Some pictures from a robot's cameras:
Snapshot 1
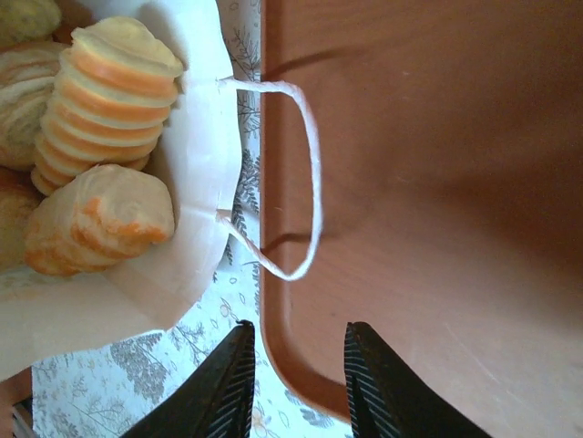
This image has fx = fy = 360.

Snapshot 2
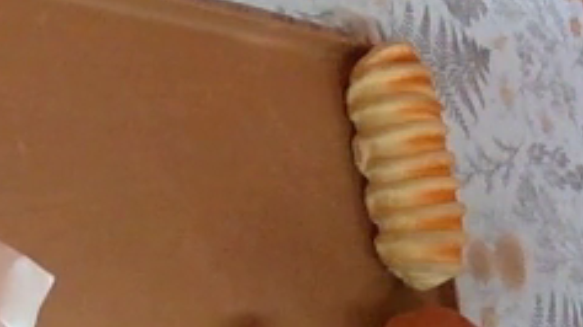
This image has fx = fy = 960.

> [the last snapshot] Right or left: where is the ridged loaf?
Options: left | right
right
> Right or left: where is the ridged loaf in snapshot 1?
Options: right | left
left
